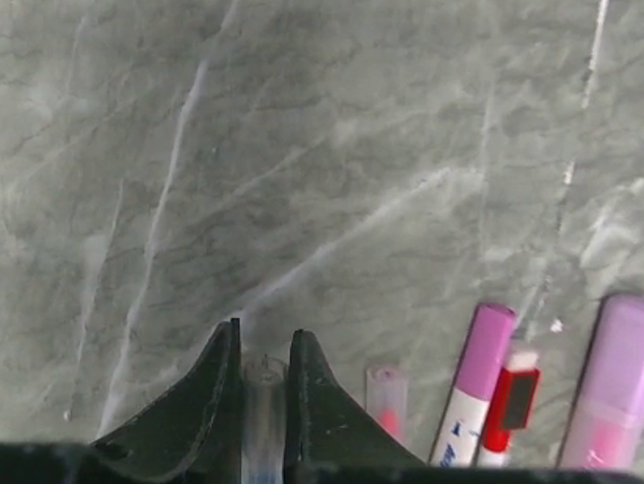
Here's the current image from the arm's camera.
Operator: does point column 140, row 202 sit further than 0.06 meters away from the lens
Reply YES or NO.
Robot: YES
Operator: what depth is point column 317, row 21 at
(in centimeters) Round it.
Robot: Close to 16 centimeters.
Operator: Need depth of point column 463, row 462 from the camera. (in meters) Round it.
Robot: The depth is 0.22 meters.
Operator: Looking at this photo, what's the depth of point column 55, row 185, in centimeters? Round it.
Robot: Close to 14 centimeters.
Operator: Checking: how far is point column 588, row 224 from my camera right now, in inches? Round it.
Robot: Its depth is about 8 inches.
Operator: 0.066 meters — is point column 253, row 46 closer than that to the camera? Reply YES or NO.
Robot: NO
